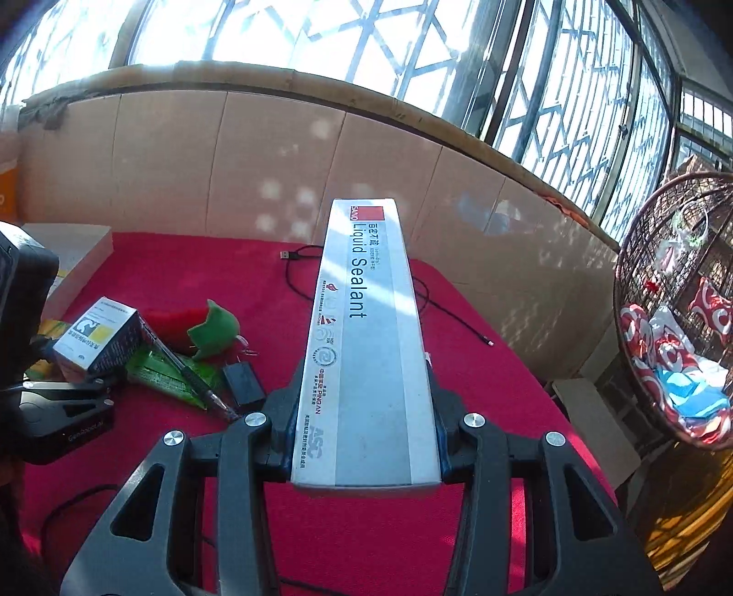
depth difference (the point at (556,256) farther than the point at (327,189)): 32.8 cm
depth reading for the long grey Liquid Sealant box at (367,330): 10.6 cm
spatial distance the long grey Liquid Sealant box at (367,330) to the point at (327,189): 41.4 cm
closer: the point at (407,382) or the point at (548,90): the point at (407,382)
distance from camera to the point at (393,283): 12.6 cm
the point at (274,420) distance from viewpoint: 7.9 cm
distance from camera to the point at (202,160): 35.8 cm
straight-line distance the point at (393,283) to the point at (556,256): 93.6 cm
